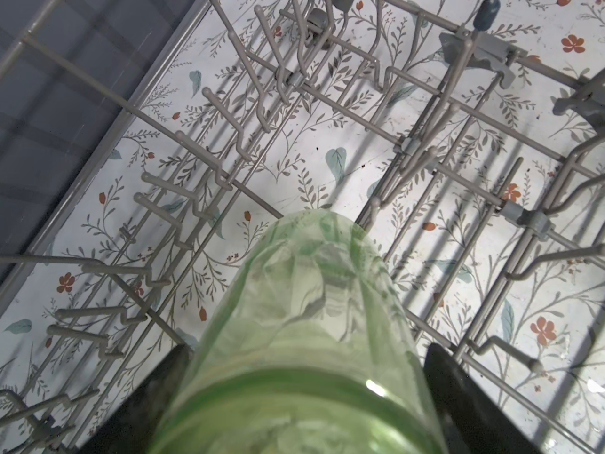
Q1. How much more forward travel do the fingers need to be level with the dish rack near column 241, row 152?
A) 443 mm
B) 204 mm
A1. B

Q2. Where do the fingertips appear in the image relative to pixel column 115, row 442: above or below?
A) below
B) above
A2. B

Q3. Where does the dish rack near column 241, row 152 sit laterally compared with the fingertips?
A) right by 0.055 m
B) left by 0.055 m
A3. B

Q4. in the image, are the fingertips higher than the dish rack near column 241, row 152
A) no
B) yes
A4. A

